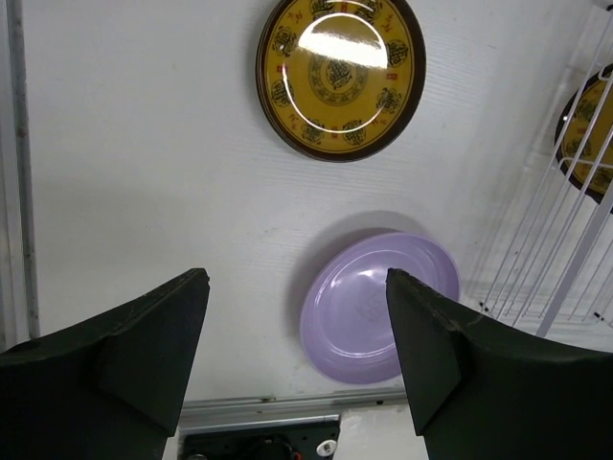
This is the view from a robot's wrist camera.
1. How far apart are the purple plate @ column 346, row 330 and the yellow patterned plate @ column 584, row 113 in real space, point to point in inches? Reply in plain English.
Roughly 13.9 inches in a straight line.
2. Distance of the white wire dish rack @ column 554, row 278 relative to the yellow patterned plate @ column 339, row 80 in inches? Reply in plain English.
Straight line: 16.3 inches.
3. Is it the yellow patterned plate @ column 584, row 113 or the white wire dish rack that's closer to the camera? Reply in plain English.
The yellow patterned plate is closer.
